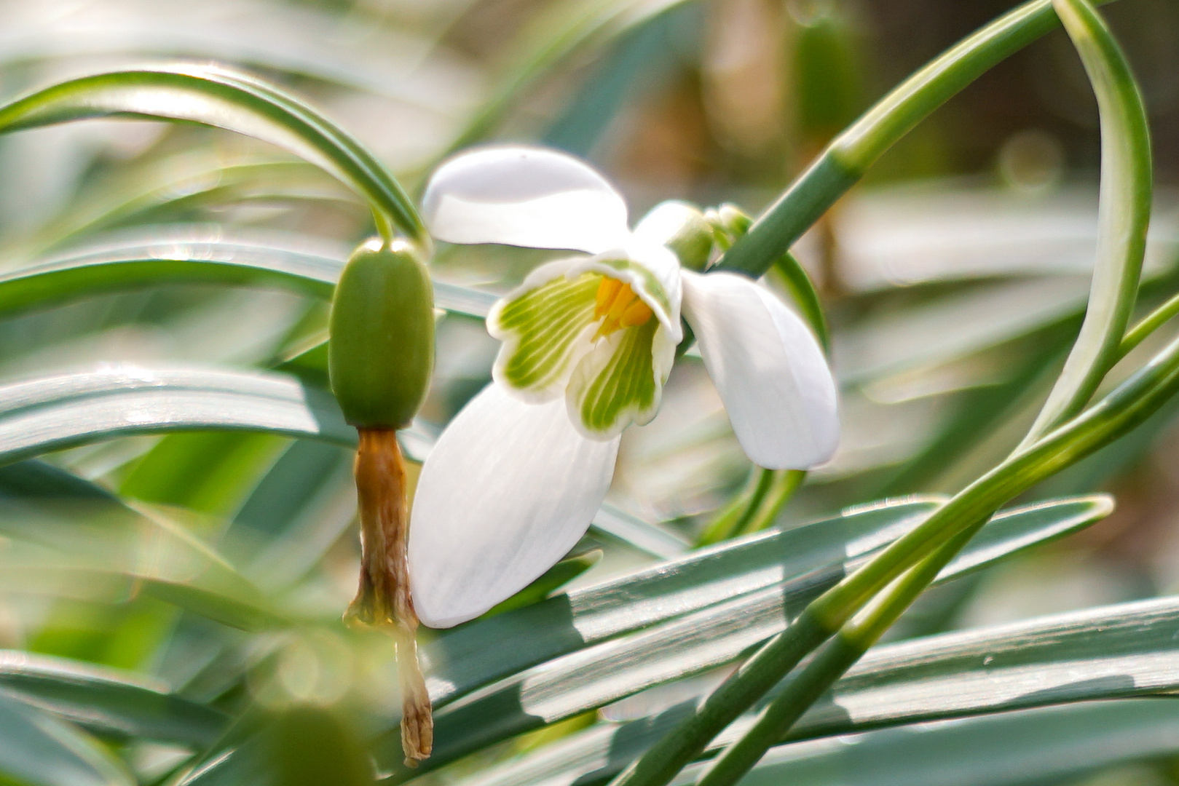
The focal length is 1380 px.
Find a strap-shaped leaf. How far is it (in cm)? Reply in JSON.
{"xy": [689, 643], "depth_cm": 9.7}
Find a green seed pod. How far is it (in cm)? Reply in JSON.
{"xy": [382, 335], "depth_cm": 8.3}
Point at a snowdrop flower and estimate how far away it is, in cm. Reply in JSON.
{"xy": [586, 374], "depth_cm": 9.8}
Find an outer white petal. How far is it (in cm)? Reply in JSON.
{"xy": [499, 503], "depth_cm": 9.3}
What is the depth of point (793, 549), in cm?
10.0
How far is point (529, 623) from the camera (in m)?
0.10
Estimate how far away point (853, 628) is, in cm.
9.0
